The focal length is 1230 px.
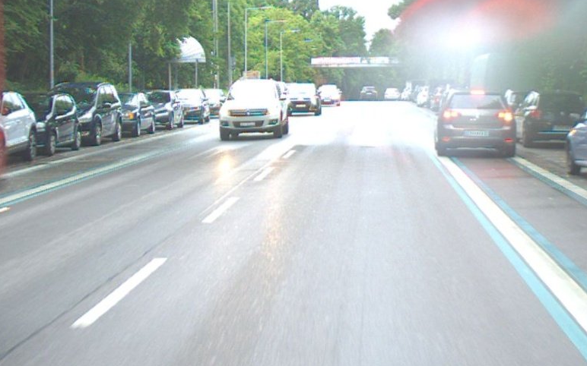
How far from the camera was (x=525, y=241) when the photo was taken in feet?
40.0

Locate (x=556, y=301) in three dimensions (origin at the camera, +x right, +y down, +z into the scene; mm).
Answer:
(1882, 808, 8775)

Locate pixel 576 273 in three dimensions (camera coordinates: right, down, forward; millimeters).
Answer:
(2369, 724, 10207)

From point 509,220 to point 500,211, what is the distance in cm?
104

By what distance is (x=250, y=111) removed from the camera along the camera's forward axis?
35840 mm

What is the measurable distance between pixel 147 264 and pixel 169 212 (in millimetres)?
4369

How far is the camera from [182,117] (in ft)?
163

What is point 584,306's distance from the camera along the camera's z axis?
861 centimetres

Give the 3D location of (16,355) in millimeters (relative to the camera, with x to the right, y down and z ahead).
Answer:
(-1570, 929, 7223)

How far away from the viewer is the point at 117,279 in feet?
32.5

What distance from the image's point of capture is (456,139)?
86.4ft

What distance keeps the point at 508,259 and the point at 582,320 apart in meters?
2.89

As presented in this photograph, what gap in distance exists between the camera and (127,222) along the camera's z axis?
14.1 meters

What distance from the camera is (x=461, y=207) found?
15544mm

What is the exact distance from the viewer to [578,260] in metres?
11.0
